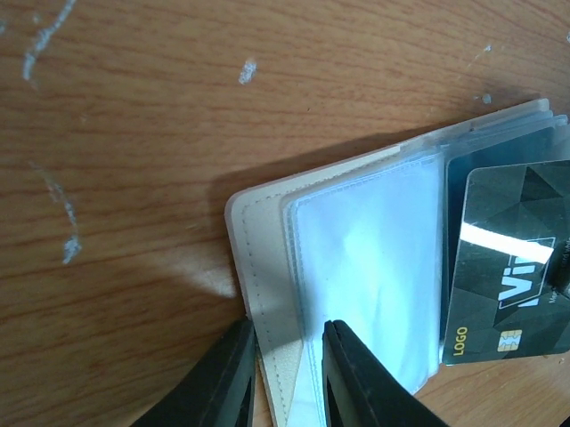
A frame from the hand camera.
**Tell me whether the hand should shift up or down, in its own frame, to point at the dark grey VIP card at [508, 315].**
Down.

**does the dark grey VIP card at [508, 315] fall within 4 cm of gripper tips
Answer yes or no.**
No.

